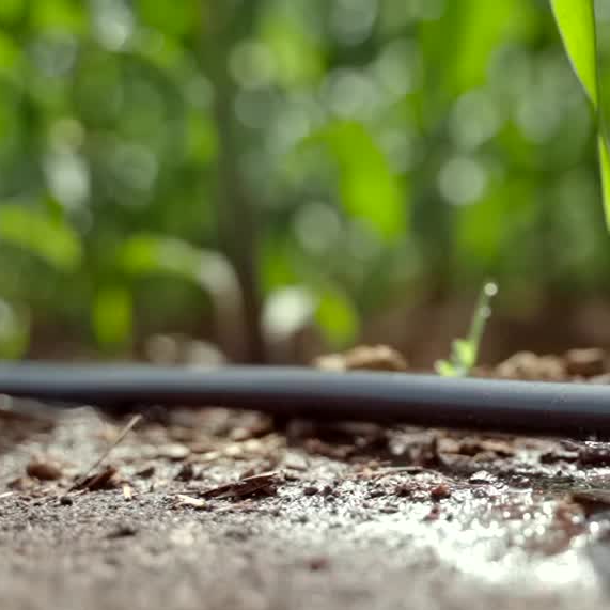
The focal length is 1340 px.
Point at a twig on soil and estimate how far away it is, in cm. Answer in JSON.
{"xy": [244, 487], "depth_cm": 40.1}
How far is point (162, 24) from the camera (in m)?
0.682
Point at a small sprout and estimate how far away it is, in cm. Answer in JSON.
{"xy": [471, 339], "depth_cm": 47.5}
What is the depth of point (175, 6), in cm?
68.0
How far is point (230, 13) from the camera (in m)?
0.661
